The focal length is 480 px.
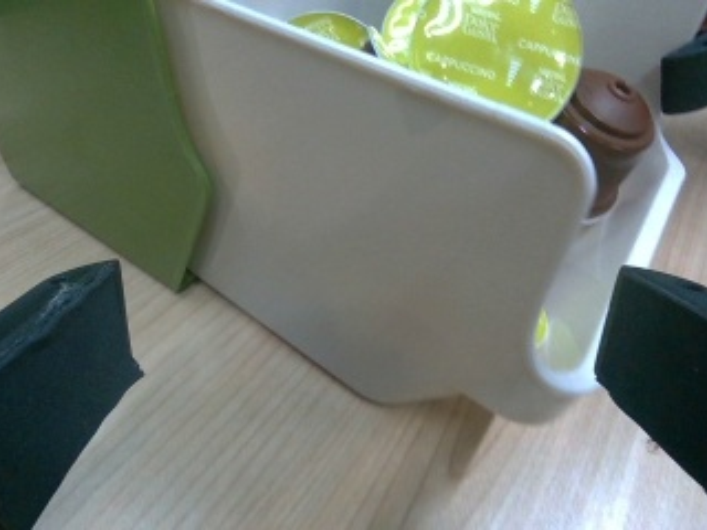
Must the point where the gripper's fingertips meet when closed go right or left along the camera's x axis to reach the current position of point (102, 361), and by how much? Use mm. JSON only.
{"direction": "left", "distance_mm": 42}

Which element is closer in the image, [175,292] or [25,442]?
[25,442]

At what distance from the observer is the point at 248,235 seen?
14.4 centimetres

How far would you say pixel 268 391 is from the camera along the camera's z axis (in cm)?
16.4

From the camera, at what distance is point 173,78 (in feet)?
0.397

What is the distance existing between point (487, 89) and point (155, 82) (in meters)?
0.094

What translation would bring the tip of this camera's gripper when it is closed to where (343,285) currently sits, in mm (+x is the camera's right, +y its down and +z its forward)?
(-4, -2, 14)

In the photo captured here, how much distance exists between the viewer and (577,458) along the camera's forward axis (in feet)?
0.521

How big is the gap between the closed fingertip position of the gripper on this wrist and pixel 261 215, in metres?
0.038

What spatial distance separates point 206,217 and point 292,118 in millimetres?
69

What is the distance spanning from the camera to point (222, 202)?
145 millimetres

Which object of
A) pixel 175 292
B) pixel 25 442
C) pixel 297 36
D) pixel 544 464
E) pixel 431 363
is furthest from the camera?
pixel 175 292

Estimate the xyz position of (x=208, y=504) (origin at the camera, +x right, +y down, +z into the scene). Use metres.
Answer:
(-0.042, 0.070, 0.137)

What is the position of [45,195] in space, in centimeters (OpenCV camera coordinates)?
(-14.3, -3.2, 21.1)

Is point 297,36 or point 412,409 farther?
point 412,409

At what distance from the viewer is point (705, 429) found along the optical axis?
0.067 meters

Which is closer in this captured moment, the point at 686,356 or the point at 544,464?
the point at 686,356

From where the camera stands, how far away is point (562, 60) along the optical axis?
0.147 meters

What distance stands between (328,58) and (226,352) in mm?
119

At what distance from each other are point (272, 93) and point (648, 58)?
0.194 meters

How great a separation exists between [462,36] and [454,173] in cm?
8.4

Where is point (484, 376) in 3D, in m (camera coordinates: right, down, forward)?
(0.033, 0.028, 0.124)

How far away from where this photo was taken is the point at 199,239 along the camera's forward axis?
167 mm

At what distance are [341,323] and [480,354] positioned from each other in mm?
43

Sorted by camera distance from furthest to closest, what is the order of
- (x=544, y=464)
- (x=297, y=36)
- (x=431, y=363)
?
(x=544, y=464)
(x=431, y=363)
(x=297, y=36)

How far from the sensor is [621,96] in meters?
0.170

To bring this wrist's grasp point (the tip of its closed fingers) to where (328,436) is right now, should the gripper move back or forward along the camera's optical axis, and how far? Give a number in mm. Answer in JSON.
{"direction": "forward", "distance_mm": 41}
